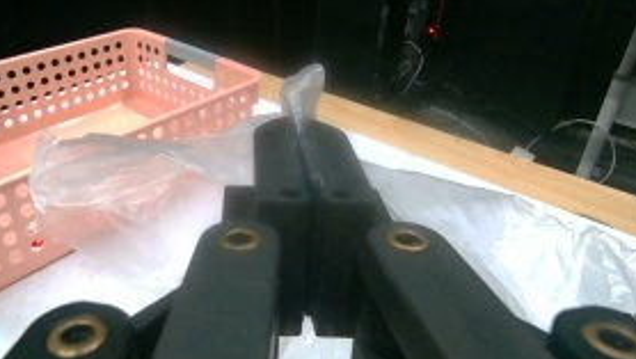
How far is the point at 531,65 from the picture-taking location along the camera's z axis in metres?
1.725

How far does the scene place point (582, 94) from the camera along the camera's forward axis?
1617 millimetres

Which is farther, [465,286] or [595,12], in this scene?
[595,12]

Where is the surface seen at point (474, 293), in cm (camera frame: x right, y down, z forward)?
(1.9, 1.4, 6.5)

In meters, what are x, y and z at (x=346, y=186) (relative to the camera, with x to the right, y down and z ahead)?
(0.005, 0.001, 0.086)

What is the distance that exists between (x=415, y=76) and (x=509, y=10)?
0.387 meters

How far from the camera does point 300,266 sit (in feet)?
0.277

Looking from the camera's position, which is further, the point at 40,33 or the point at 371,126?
the point at 40,33

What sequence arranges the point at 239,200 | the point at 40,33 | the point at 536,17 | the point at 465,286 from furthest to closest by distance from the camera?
the point at 536,17, the point at 40,33, the point at 239,200, the point at 465,286

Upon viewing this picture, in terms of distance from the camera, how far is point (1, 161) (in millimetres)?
428

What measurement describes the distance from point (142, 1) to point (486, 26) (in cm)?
119.1

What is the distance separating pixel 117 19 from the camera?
127.8 cm

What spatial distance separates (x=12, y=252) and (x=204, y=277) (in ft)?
0.986

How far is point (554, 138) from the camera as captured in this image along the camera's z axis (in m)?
1.714

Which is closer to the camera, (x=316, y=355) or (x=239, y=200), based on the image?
(x=239, y=200)

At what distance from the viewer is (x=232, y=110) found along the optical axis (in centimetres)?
40.9

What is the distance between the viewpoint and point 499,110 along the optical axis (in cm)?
185.4

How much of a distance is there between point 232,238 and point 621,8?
5.590 ft

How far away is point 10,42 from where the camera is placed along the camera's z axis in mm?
1046

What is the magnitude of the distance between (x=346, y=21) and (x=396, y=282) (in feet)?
4.944

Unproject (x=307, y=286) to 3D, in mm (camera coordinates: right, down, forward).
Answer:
(-2, 18, 87)

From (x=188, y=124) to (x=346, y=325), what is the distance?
314 millimetres

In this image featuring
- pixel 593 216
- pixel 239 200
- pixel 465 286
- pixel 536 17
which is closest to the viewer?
pixel 465 286
